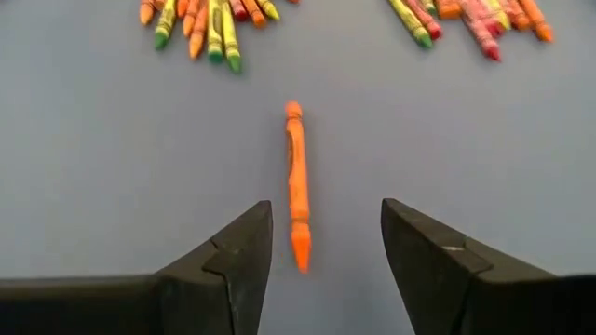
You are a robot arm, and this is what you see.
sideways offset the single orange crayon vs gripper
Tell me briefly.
0.4 in to the left to line up with the single orange crayon.
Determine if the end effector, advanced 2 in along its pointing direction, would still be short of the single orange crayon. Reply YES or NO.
NO
